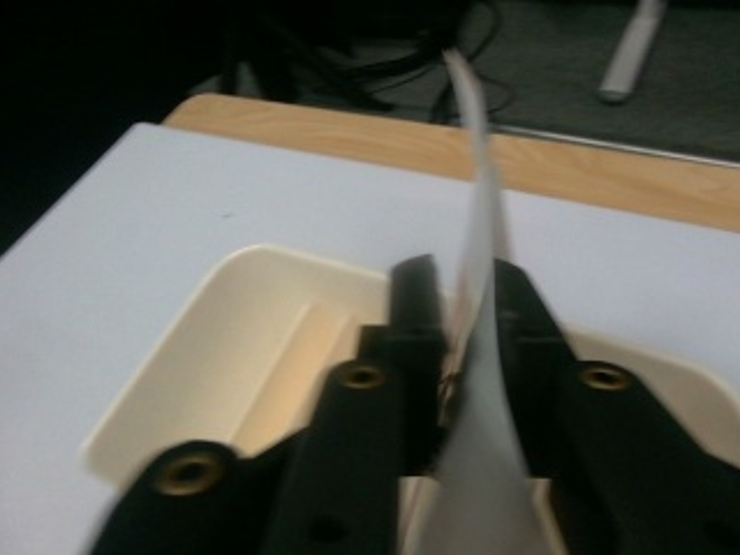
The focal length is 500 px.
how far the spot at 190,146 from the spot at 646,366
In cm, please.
~44 centimeters.
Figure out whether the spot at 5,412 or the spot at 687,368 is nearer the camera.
The spot at 687,368.
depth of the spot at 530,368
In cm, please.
~8 centimeters.
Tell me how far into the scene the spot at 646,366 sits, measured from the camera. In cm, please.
~18 centimeters.
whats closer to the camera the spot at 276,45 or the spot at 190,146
The spot at 190,146.
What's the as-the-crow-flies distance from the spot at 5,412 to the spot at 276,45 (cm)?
~134 centimeters.
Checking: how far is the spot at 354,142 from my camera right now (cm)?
~47 centimeters.
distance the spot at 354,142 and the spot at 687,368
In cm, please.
~36 centimeters.
